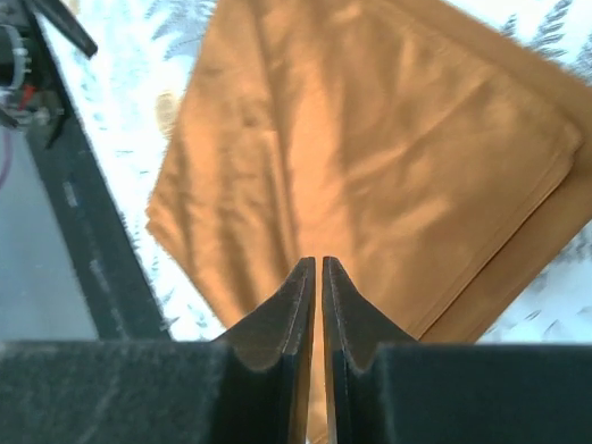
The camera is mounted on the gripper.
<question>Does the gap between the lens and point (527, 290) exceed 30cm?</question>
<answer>no</answer>
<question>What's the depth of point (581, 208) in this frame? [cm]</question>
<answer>15.8cm</answer>
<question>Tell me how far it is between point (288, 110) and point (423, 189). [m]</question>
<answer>0.093m</answer>
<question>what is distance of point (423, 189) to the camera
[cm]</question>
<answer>20.6cm</answer>
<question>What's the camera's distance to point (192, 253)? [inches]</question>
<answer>12.9in</answer>
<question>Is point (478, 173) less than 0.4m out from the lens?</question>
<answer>yes</answer>
